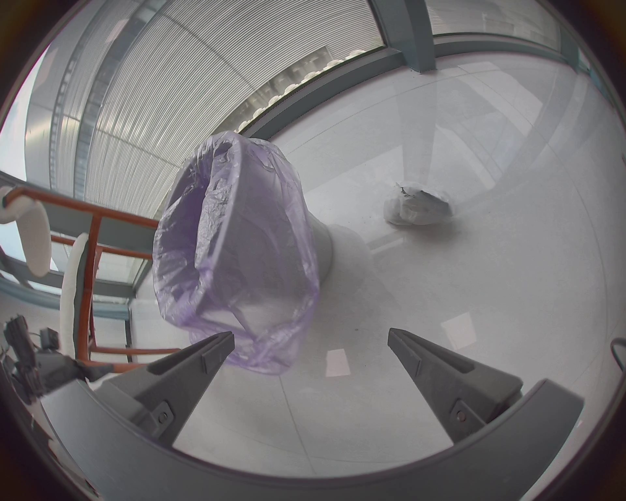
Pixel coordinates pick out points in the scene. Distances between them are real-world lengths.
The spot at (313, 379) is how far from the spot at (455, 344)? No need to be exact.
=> 27 cm
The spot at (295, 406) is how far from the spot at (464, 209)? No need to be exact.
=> 51 cm
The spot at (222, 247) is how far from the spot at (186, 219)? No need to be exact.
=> 19 cm
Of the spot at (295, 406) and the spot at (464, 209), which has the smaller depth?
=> the spot at (464, 209)
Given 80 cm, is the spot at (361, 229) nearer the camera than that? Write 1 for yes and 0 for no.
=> 1
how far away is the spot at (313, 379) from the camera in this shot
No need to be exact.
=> 29 cm
